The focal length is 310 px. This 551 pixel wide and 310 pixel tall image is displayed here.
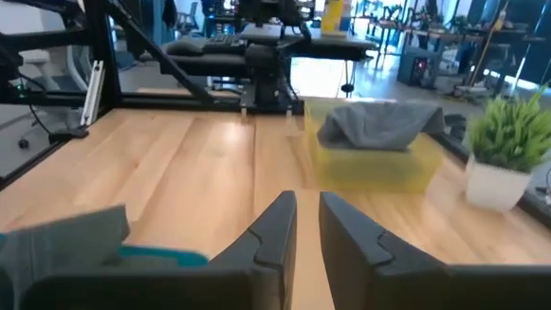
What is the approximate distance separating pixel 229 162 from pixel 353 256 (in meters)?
0.458

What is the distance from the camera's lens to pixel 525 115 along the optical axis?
0.373 meters

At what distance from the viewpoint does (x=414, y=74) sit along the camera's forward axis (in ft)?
13.321

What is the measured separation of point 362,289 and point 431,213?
416 millimetres

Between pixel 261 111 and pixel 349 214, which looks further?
pixel 261 111

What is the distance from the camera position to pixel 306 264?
344mm

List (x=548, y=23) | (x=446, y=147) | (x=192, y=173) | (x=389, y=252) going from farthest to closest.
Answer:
1. (x=548, y=23)
2. (x=446, y=147)
3. (x=192, y=173)
4. (x=389, y=252)

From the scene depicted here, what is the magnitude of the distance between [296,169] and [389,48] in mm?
4540

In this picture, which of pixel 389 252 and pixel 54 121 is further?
pixel 54 121

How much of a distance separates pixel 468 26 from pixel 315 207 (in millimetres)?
4366

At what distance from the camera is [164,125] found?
0.648 meters

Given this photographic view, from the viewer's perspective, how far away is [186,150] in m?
0.551

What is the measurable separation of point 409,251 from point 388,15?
4.539m

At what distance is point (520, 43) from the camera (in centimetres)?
384.2

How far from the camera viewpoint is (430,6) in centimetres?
384.1

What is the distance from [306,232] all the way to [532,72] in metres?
5.132

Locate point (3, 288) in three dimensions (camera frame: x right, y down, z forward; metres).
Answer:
(-0.163, 0.080, 0.187)

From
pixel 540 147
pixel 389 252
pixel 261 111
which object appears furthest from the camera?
pixel 261 111

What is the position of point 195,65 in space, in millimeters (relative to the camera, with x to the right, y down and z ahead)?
(-263, -295, 1020)

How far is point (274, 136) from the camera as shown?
0.630m

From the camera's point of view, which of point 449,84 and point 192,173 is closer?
point 192,173

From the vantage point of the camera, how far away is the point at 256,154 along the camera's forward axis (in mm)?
555

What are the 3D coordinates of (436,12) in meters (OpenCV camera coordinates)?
(2.068, -1.822, 3.849)
